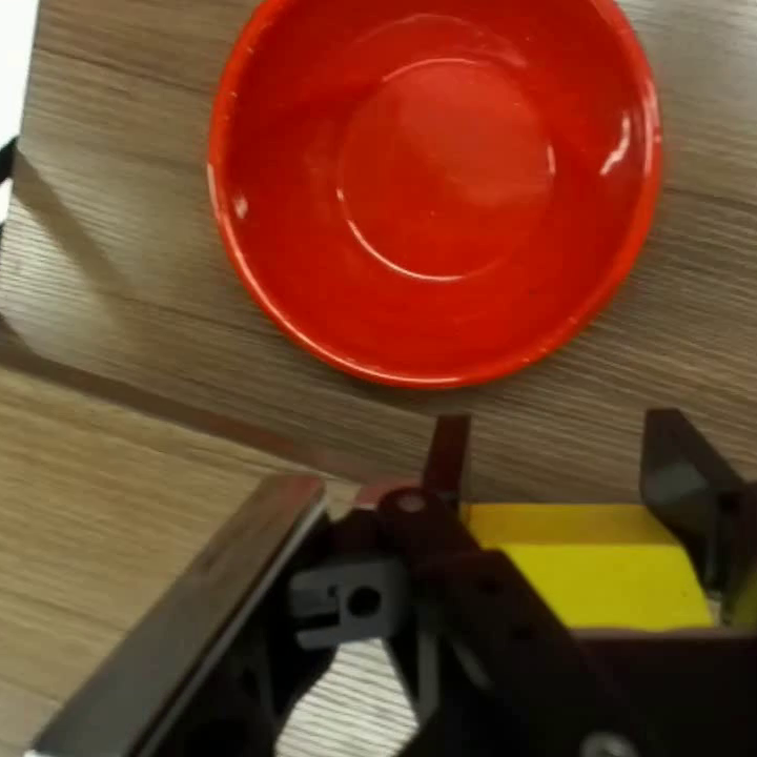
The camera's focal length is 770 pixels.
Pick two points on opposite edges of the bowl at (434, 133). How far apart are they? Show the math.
Physical size: about 15.5 cm
Opposite edges: (210, 193), (656, 193)
Size in the image = 656 - 210 = 446 px
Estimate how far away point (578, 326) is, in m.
0.265
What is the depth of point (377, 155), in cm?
32.1
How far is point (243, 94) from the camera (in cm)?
27.1
